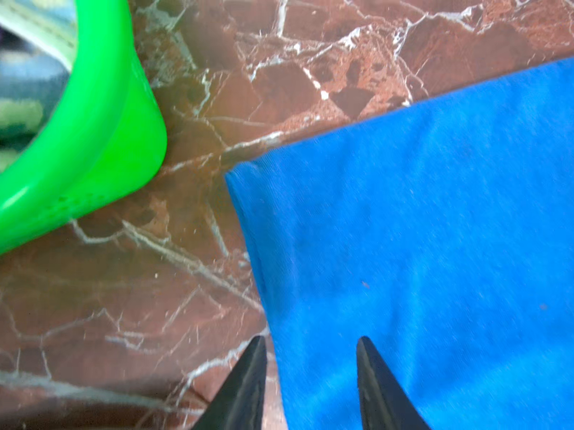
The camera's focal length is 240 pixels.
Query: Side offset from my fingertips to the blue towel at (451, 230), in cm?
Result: Looks like 9.8 centimeters right.
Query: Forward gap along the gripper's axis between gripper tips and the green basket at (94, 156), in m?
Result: Close to 0.020 meters.
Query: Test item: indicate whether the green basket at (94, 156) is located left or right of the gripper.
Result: I'd say left.
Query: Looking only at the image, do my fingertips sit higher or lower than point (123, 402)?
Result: In the image, the fingertips appear higher than point (123, 402).
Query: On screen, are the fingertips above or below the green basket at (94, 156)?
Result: The fingertips appear below the green basket at (94, 156) in the picture.
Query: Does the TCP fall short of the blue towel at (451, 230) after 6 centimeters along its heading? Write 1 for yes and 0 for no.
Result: 1
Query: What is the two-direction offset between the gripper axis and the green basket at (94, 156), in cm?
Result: Move the gripper 7.2 centimeters left and 6.8 centimeters up.
